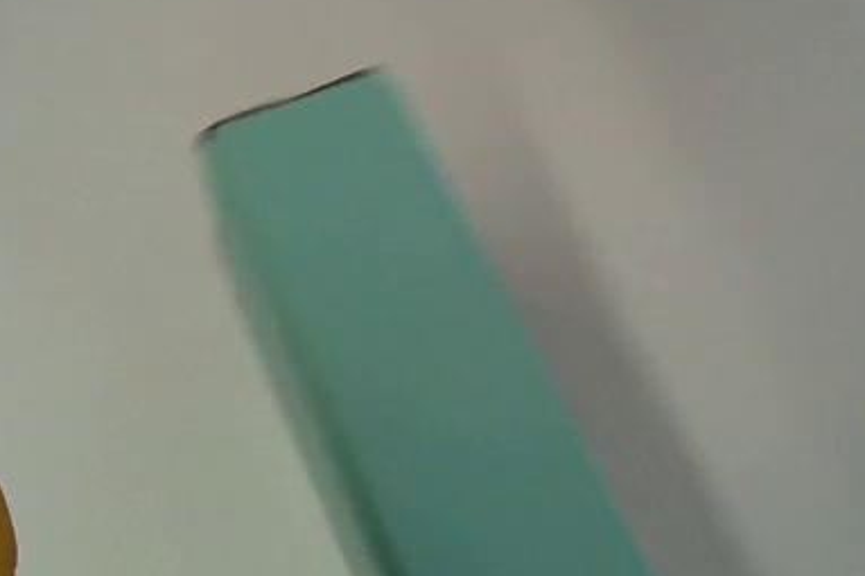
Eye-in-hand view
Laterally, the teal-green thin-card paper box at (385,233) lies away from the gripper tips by 0.015 m to the left.
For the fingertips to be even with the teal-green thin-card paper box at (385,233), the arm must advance 0.084 m.
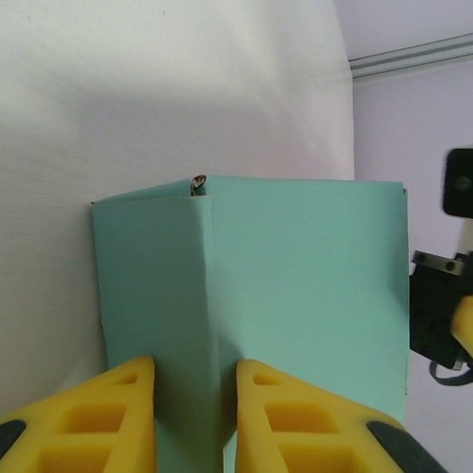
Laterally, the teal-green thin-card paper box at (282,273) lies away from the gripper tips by 0.023 m to the right.
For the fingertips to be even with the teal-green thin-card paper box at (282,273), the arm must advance 0.029 m.
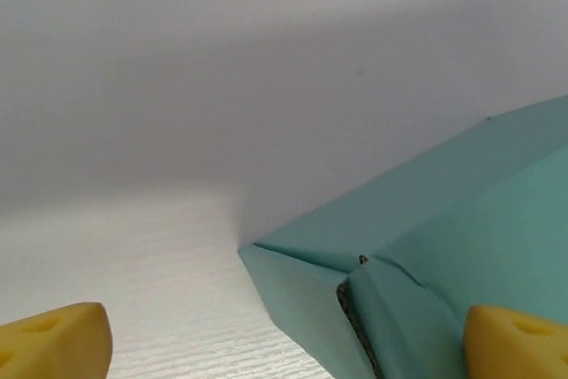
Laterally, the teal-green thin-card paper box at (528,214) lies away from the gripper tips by 0.056 m to the right.
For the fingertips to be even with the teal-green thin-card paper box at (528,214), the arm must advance 0.024 m.
